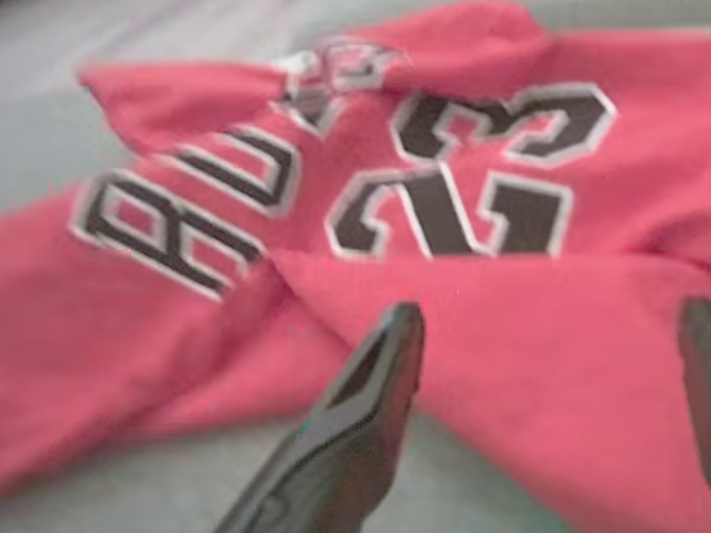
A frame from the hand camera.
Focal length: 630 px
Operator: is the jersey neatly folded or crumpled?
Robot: crumpled and loosely spread out
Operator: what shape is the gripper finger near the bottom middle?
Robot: it's long and narrows toward a blunt tip.
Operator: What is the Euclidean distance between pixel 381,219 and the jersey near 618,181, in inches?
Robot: Straight line: 3.1 inches.
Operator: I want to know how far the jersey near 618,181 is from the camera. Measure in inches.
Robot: Around 7.0 inches.
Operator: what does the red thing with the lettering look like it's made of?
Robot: it looks like it's made of soft fabric.
